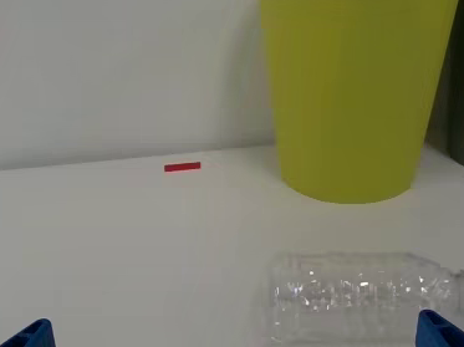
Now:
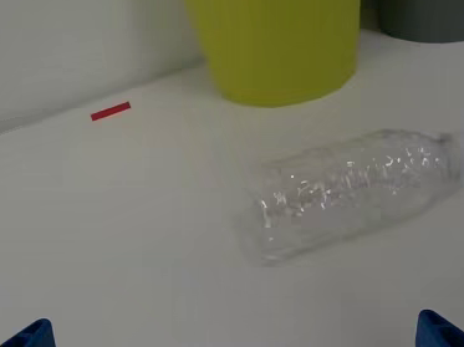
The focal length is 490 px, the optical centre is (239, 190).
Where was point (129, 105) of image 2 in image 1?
[200, 165]
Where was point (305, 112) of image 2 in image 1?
[351, 213]
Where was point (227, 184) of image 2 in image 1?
[258, 261]
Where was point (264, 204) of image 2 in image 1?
[277, 290]
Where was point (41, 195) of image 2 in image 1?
[101, 226]
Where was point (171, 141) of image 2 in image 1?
[224, 207]
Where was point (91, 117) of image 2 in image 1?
[164, 167]
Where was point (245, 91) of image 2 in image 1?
[302, 180]
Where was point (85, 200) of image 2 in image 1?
[135, 241]
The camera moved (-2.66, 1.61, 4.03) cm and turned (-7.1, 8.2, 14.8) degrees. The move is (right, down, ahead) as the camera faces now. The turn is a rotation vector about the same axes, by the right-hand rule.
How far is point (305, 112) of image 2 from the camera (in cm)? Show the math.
Match in image 1: (351, 213)
Lens distortion: small
Corrected for the turn = (351, 213) rotated by (7.1, -8.2, -14.8) degrees = (274, 133)
Parallax in x = 274 - 305 = -31 px
Pixels from centre = 274 - 239 = 35 px
Depth = (focal length · move right - pixels from centre · move ahead) / parallax = (490 · (-2.66) - 35 · 4.03) / (-31) = (-1303.4 - 141.05) / (-31) = -1444.45 / (-31) = 46.6 cm
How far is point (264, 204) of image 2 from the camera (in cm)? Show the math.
Match in image 1: (277, 290)
Lens distortion: small
Corrected for the turn = (277, 290) rotated by (7.1, -8.2, -14.8) degrees = (223, 225)
Parallax in x = 223 - 264 = -41 px
Pixels from centre = 223 - 239 = -16 px
Depth = (focal length · move right - pixels from centre · move ahead) / parallax = (490 · (-2.66) - (-16) · 4.03) / (-41) = (-1303.4 - (-64.48)) / (-41) = -1238.92 / (-41) = 30.2 cm
